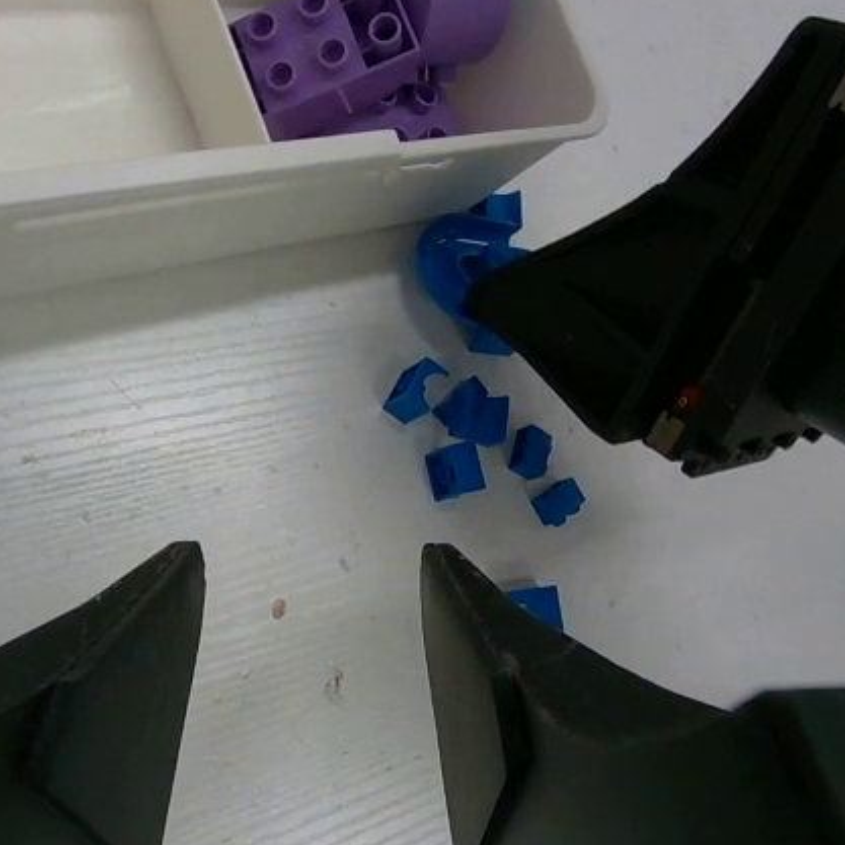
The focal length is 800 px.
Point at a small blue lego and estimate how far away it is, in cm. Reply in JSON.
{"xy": [404, 402], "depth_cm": 24.6}
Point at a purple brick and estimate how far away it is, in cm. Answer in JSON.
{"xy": [333, 47], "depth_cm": 22.7}
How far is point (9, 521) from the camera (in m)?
0.199
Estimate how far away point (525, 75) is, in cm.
25.7
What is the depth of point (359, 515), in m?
0.243
